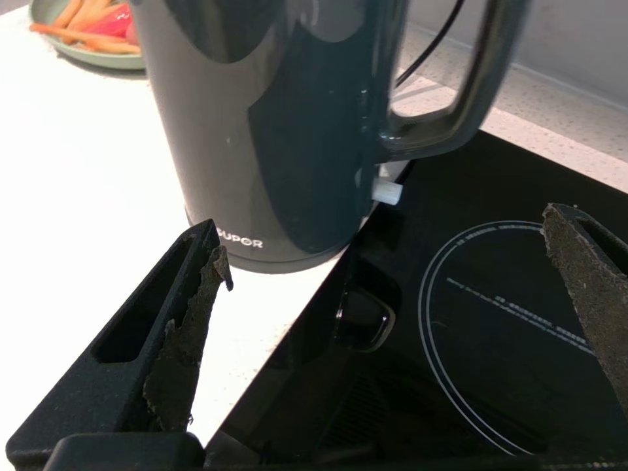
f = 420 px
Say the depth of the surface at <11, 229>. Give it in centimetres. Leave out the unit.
28.7
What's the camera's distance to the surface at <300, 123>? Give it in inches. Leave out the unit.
7.9
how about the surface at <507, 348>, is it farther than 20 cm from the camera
Yes
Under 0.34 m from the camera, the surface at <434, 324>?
Yes
